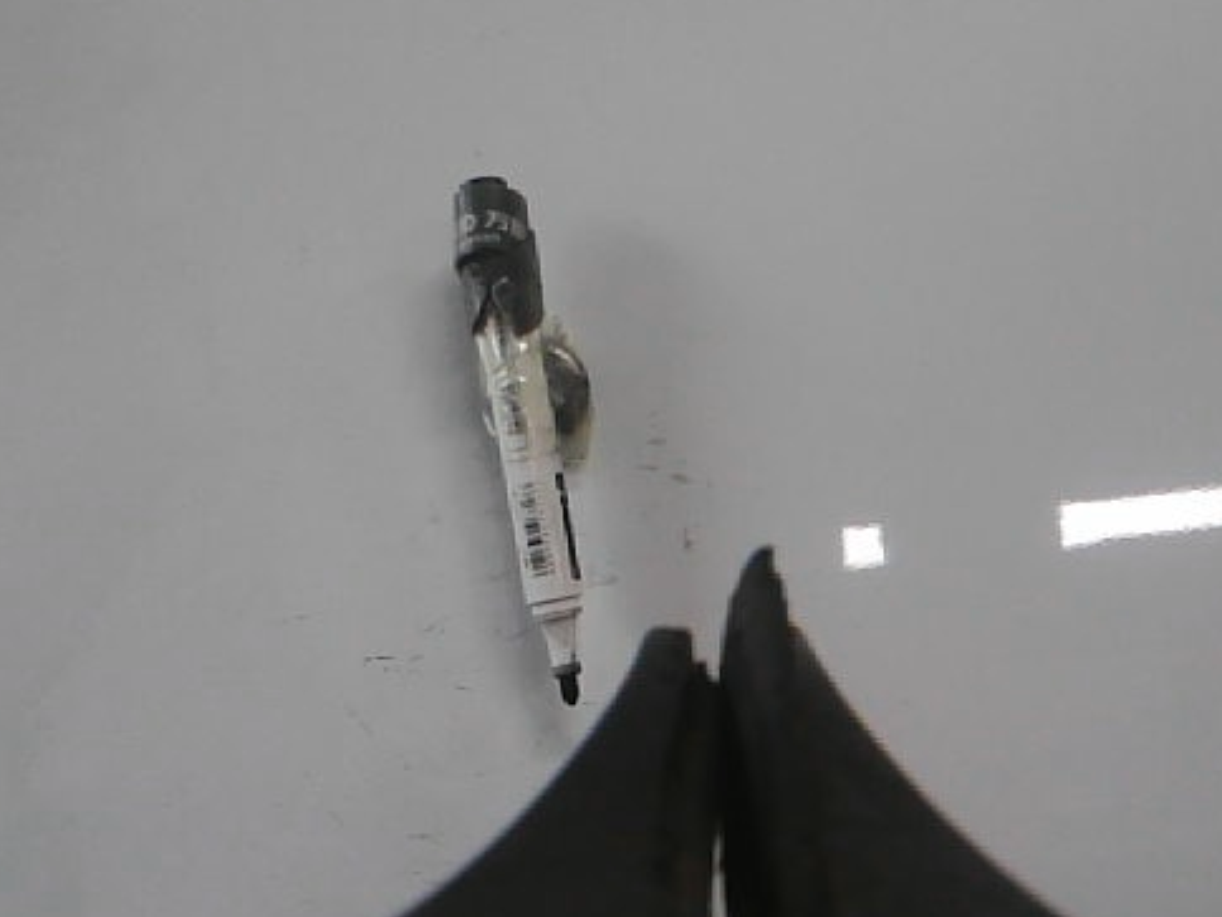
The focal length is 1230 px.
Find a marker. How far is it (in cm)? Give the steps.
Pixel: (501, 274)
Edge pixels: (483, 177), (563, 699)
Size in the image = sqrt((563 - 483)**2 + (699 - 177)**2) = 528 px
Real size ~ 13.7 cm
Depth = focal length * real size / size in the image = 1230 * 13.7 / 528 = 31.9 cm
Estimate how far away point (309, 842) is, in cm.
32.7
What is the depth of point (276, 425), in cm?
34.3
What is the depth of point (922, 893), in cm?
7.1
